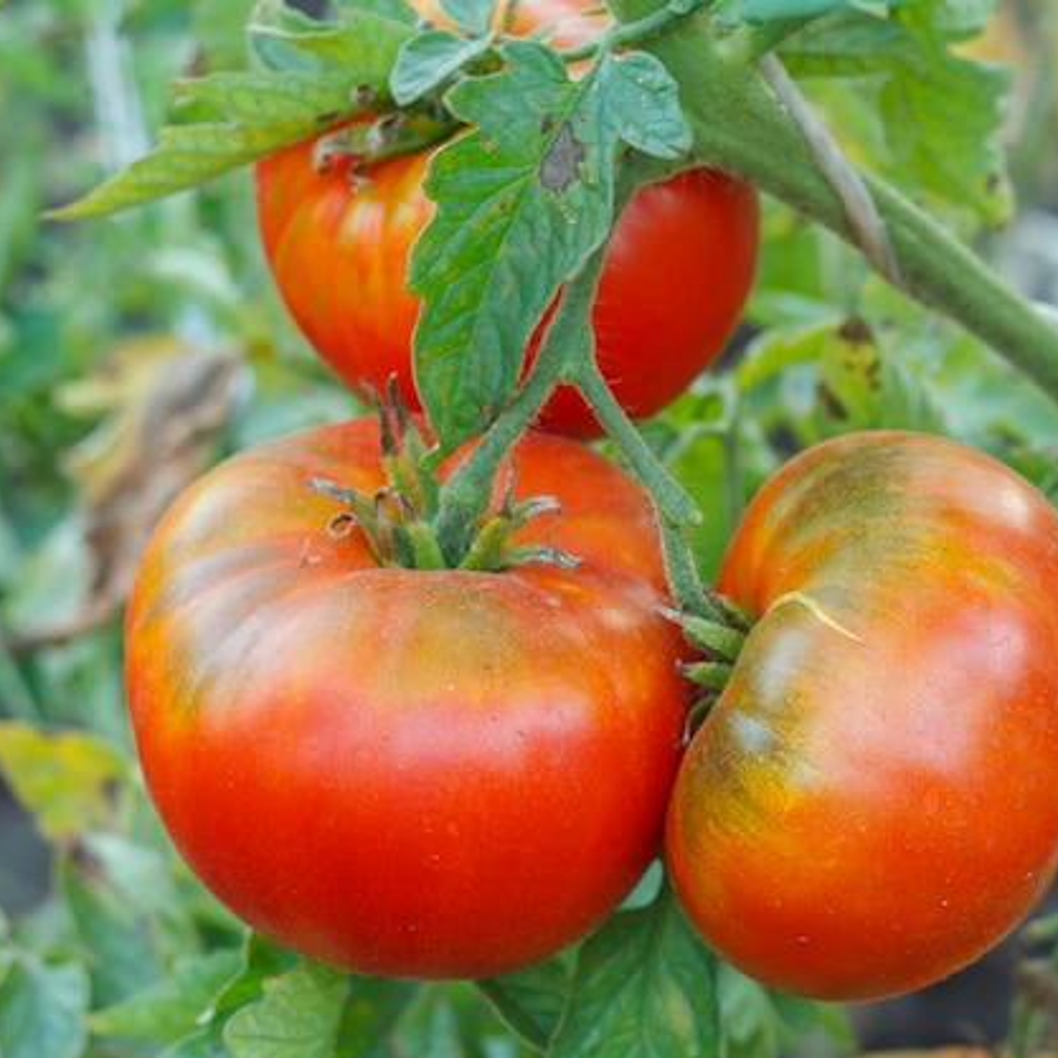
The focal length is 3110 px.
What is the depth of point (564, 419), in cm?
55.9
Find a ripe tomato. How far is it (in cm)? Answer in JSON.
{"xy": [889, 721], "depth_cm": 48.2}
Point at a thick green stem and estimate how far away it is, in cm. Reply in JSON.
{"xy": [917, 254], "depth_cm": 56.4}
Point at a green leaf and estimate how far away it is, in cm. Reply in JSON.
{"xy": [521, 214], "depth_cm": 48.6}
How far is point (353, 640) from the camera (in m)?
0.492
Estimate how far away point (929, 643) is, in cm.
48.8
